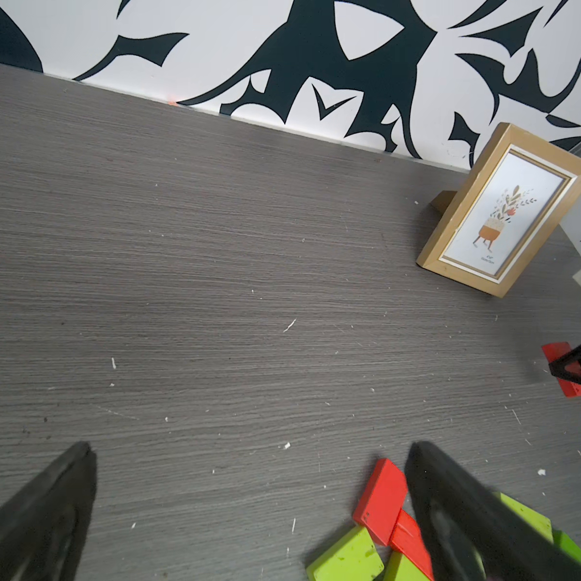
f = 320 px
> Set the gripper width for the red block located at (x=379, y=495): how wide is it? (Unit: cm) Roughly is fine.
about 4 centimetres
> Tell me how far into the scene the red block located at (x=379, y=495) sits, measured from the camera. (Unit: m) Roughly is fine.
about 0.29 metres
